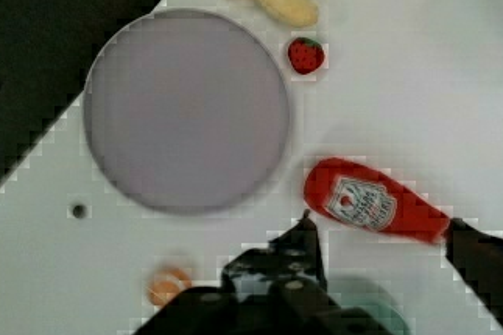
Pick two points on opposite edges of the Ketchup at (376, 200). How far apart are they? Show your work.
Physical size: about 6.7 cm
Edges: (366, 229), (386, 175)
Apparent size = sqrt((386 - 366)^2 + (229 - 175)^2) = 58 px
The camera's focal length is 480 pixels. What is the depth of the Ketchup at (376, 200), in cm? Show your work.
Depth = focal length * physical size / apparent size = 480 * 6.7 / 58 = 55.4 cm
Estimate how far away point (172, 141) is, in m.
0.556
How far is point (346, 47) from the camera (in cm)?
58.6
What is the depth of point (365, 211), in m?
0.544
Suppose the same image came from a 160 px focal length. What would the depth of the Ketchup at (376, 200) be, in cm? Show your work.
Depth = focal length * physical size / apparent size = 160 * 6.7 / 58 = 18.5 cm
